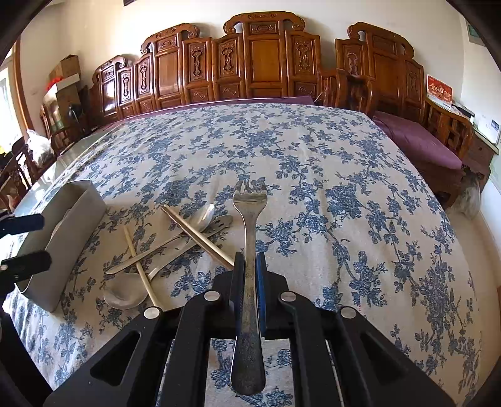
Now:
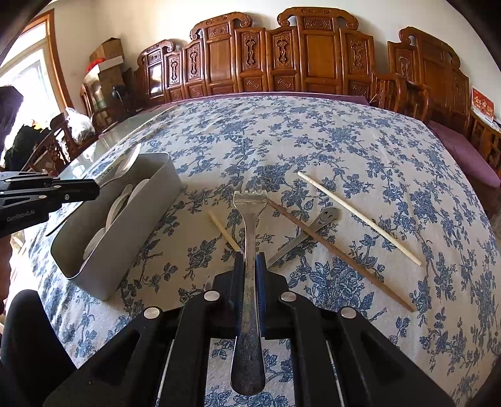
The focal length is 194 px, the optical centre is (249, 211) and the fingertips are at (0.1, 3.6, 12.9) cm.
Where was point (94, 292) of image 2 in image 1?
[44, 306]
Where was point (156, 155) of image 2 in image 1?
[81, 182]
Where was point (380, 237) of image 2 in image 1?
[276, 242]
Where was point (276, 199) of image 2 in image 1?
[176, 213]
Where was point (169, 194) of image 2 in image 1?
[93, 216]
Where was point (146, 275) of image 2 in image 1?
[76, 288]
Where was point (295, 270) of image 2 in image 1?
[179, 280]
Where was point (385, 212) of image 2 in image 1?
[288, 214]
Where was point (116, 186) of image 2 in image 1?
[58, 211]
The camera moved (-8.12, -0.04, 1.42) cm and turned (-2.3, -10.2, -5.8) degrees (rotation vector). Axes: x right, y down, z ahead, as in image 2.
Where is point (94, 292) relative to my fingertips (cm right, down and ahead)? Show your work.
Same point in image 1: (44, 306)
Lens distortion: too large to triangulate
Depth ≈ 13.9 cm
Right of the camera ≈ -16.2 cm
Down from the camera ≈ 8.5 cm
Offset = (right, down, depth) − fingertips = (-16.2, 8.5, 13.9) − (0.1, 3.6, 12.9) = (-16.3, 4.9, 1.0) cm
Between the fingers? no
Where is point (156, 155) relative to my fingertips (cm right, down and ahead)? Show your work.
Same point in image 1: (81, 182)
Lens distortion: too large to triangulate
Depth ≈ 25.1 cm
Right of the camera ≈ -13.6 cm
Down from the camera ≈ -8.1 cm
Offset = (right, down, depth) − fingertips = (-13.6, -8.1, 25.1) − (0.1, 3.6, 12.9) = (-13.7, -11.7, 12.2) cm
Between the fingers? no
